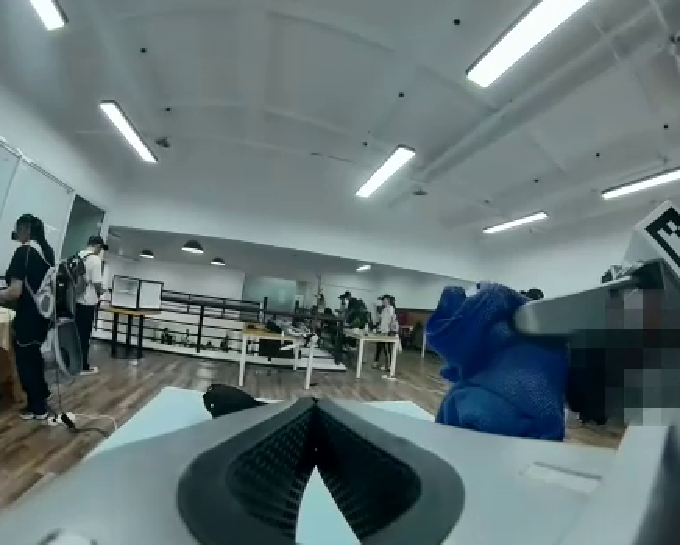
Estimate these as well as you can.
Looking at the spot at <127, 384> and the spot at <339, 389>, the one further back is the spot at <339, 389>.
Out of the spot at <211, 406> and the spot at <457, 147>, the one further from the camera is the spot at <457, 147>.
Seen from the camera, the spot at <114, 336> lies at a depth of 8.4 feet.
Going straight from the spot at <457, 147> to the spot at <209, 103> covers 11.7 feet.
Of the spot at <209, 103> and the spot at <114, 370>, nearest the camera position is the spot at <114, 370>.
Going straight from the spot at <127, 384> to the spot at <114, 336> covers 4.2 feet.
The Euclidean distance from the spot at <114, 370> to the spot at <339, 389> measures 10.3 feet.
